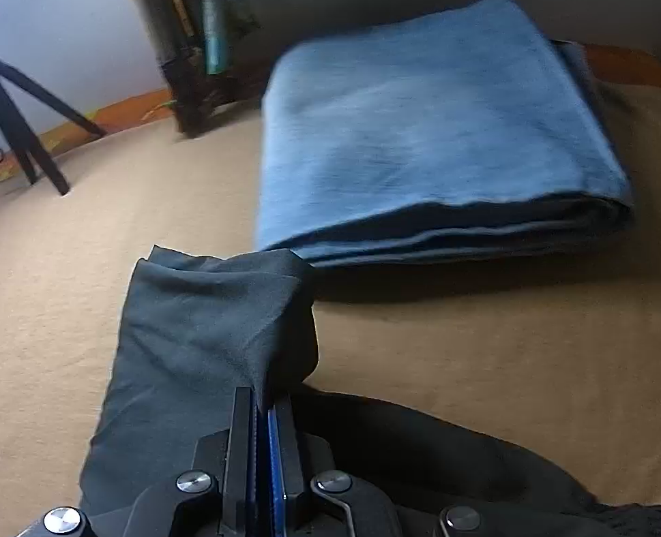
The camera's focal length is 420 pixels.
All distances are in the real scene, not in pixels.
**Length of the straight line joining the spot at pixel (68, 123) and the spot at pixel (363, 43)?**
roughly 38.1 centimeters

**Do you think the spot at pixel (455, 26) or the spot at pixel (65, 186) is closer to the camera?**
the spot at pixel (455, 26)

**Give me the direct distance from the spot at pixel (342, 60) to the spot at pixel (455, 26).**
10.6 centimeters or so.

**The spot at pixel (246, 418) and the spot at pixel (65, 186): distance?**
That's roughly 39.6 centimeters.

